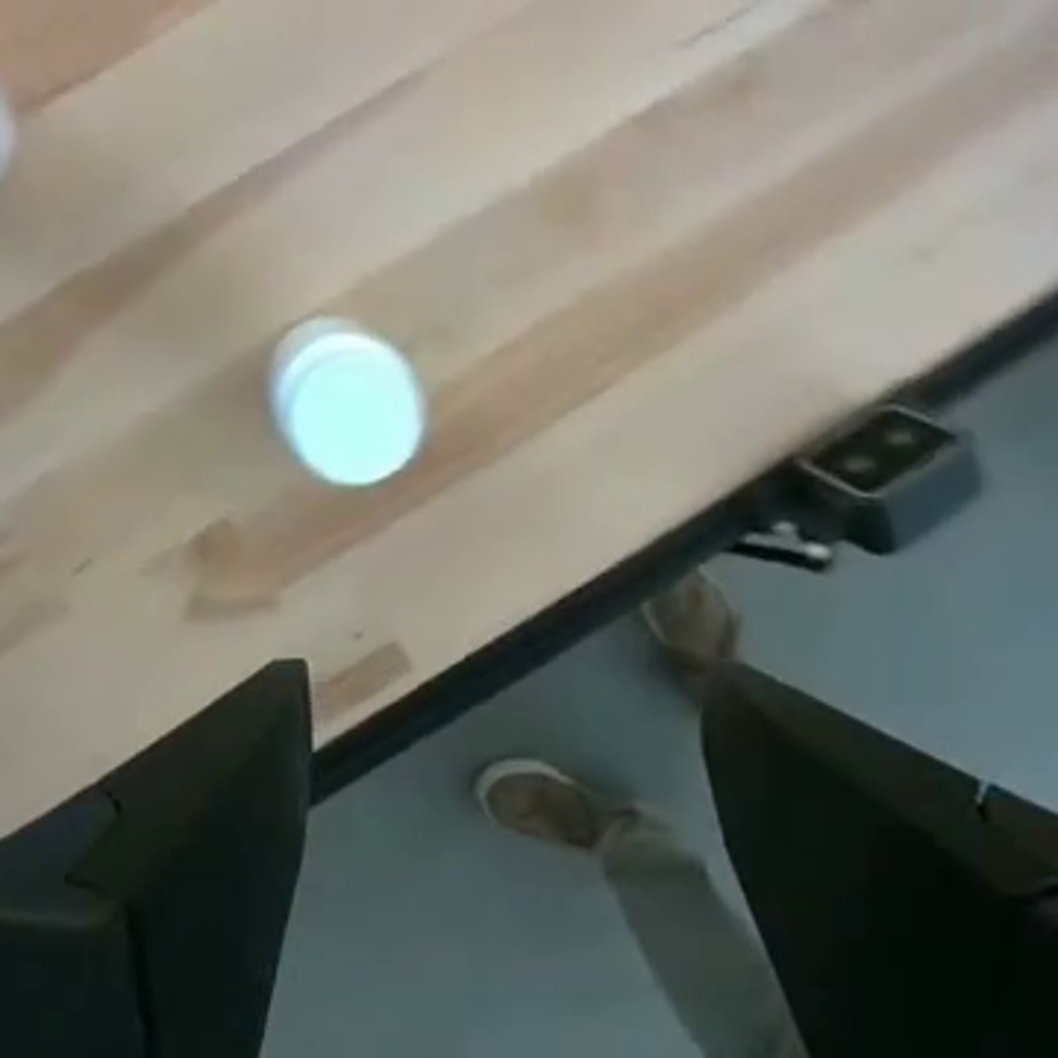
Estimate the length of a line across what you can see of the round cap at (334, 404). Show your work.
Actual size ≈ 3.9 cm
Edges: (277, 404), (421, 404)
Apparent size = 421 − 277 = 144 px
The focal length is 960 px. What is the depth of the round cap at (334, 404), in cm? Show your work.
Distance = focal length × actual size ÷ apparent size = 960 × 3.9 ÷ 144 = 26.0 cm
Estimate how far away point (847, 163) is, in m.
0.337
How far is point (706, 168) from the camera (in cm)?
32.6
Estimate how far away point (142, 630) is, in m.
0.337
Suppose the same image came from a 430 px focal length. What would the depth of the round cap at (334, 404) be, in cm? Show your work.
Distance = focal length × actual size ÷ apparent size = 430 × 3.9 ÷ 144 = 11.6 cm
